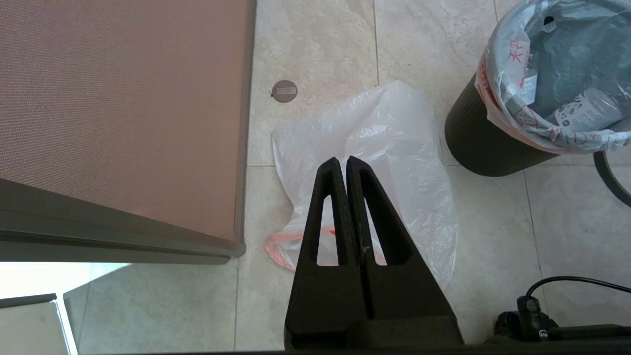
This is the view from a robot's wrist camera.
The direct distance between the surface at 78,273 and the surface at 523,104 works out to 83.7 cm.
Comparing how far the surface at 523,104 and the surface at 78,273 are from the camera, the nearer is the surface at 523,104.
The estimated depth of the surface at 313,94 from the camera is 77.9 cm.
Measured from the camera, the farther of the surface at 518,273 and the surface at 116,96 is the surface at 518,273.
